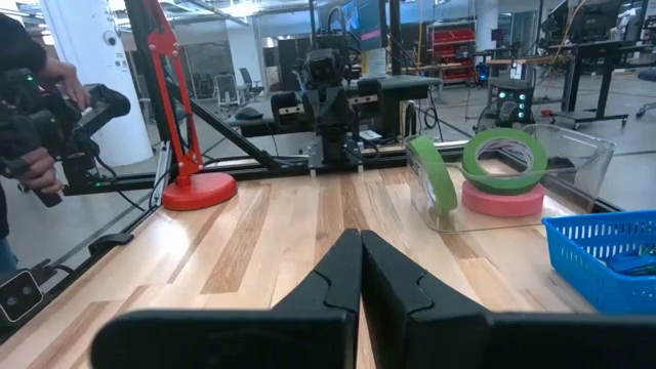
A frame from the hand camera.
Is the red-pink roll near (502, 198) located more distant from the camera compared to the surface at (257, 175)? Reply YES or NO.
NO

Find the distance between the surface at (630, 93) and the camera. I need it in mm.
Depth: 4715 millimetres.

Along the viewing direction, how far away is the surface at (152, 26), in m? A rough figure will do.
Approximately 0.58 metres.

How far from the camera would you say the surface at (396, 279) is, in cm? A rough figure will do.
Estimated at 7 centimetres.

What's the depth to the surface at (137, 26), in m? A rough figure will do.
Maybe 0.59 metres.

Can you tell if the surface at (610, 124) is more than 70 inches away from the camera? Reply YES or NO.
YES

